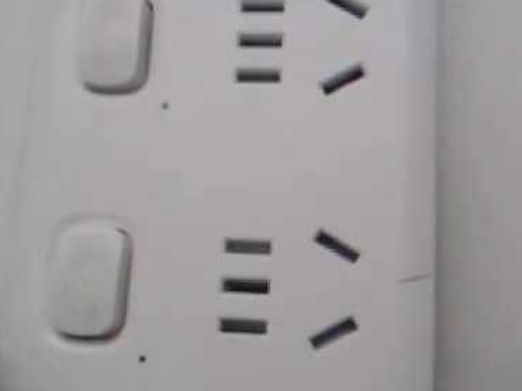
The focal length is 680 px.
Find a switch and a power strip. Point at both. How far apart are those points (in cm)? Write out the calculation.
Switch: pixel (116, 11), depth ≈ 12.1 cm
Power strip: pixel (215, 331), depth ≈ 10.5 cm
Gap in the image plane ≈ 5.7 cm
Depth gap = 12.1 - 10.5 = 1.6 cm
Distance = √(gap in the image plane² + depth gap²) = √(5.7² + 1.6²) = 5.9 cm
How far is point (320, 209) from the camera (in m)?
0.11
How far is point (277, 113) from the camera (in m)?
0.11
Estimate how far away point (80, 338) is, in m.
0.11
